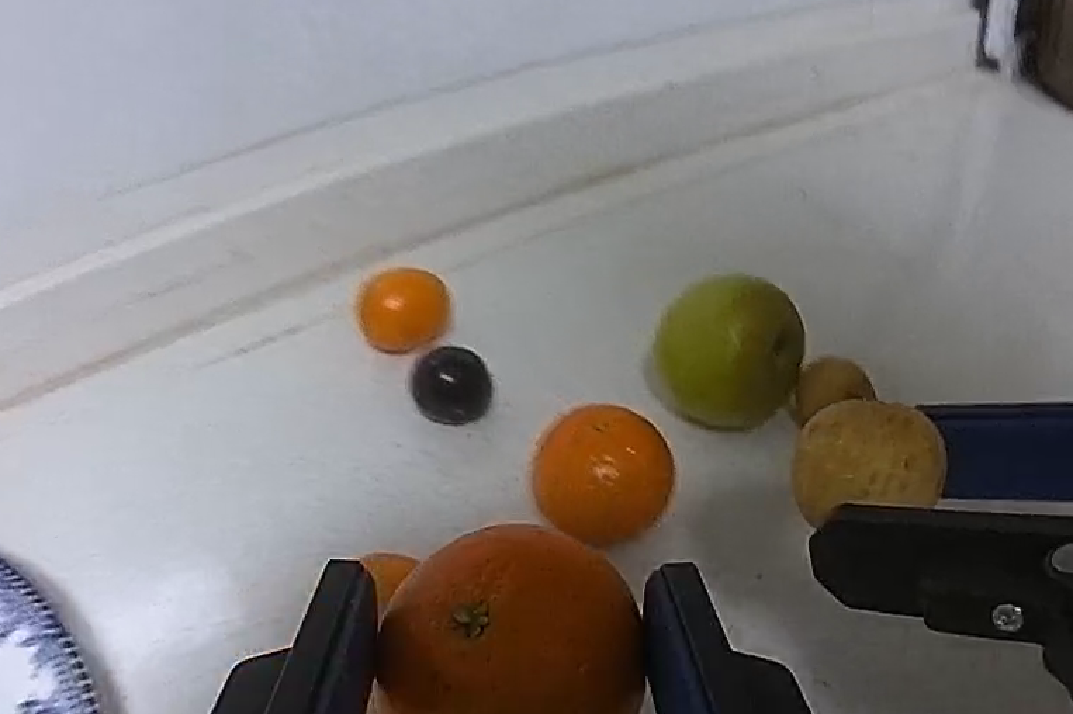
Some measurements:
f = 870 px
<question>From the camera's view, is the claim 'the large round orange fruit near [515, 638] is not left of the yellow-green round fruit near [733, 340]' mistaken?</question>
<answer>yes</answer>
<question>Does the yellow-green round fruit near [733, 340] sit sideways between the large round orange fruit near [515, 638] and the image's left edge?</question>
<answer>no</answer>
<question>If a sensor reports each object's distance from the lens in meters, which reading would be higher, the large round orange fruit near [515, 638] or the small orange fruit near [601, 461]?</question>
<answer>the small orange fruit</answer>
<question>Cutting a taut straight cable from the camera to each object, which object, the small orange fruit near [601, 461] or the large round orange fruit near [515, 638], gets the longer cable?</question>
<answer>the small orange fruit</answer>
<question>Rotate this image 180 degrees: would the large round orange fruit near [515, 638] then appear lower than the small orange fruit near [601, 461]?</question>
<answer>no</answer>
<question>Working up from the photo's lower edge, would the yellow-green round fruit near [733, 340] be met later than the small orange fruit near [601, 461]?</question>
<answer>yes</answer>
